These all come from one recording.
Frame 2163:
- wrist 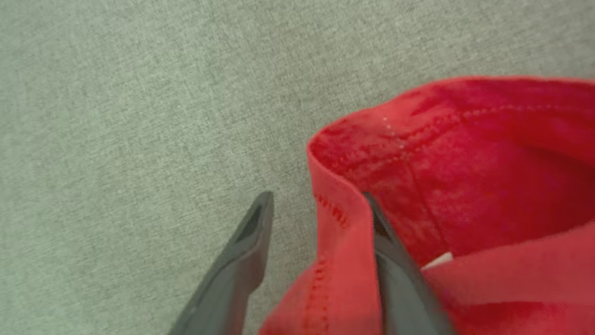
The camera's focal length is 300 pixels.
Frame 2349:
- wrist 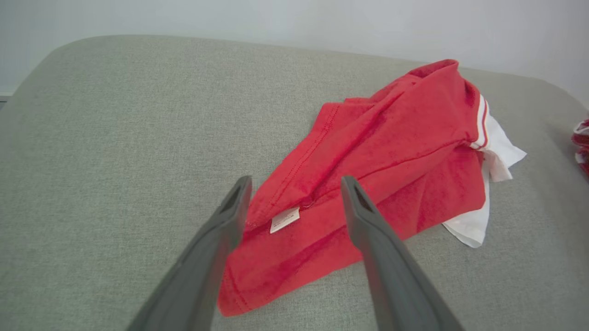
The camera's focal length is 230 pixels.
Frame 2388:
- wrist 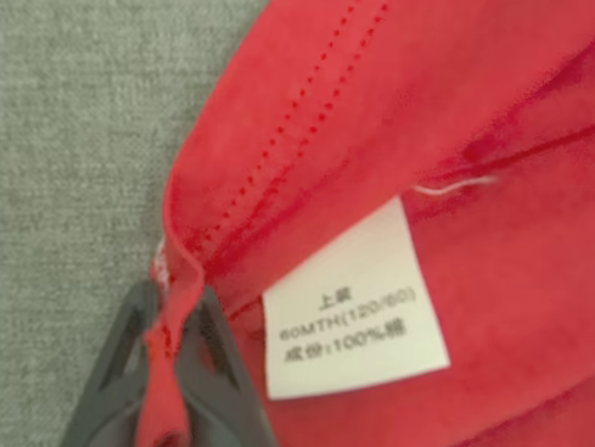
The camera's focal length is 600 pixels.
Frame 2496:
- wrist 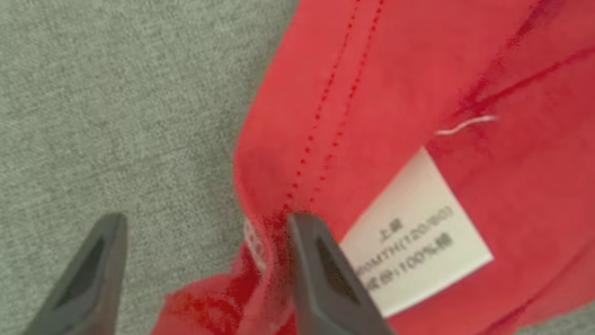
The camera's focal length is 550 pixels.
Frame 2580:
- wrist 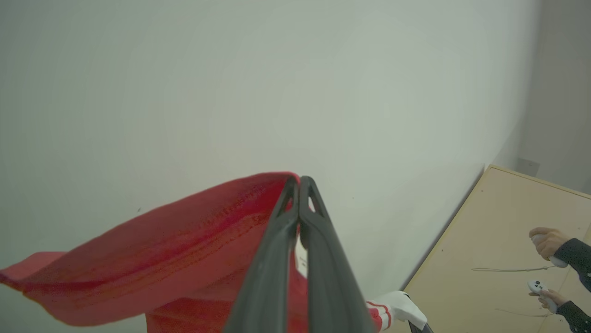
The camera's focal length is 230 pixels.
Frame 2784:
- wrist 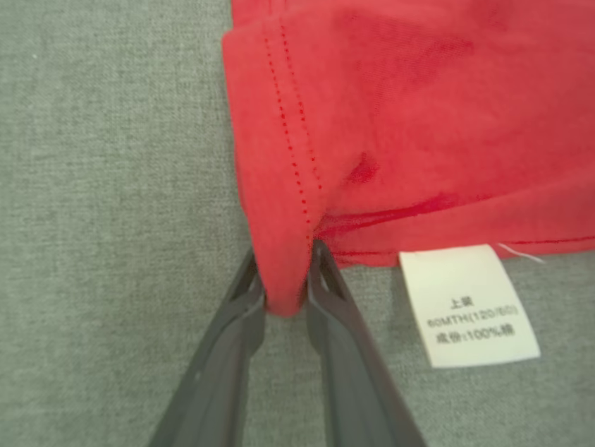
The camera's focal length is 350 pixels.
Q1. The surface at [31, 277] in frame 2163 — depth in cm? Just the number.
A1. 14.4

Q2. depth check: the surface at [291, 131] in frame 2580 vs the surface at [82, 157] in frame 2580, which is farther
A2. surface at [291, 131] in frame 2580

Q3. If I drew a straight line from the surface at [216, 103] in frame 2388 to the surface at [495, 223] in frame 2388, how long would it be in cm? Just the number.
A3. 4.9

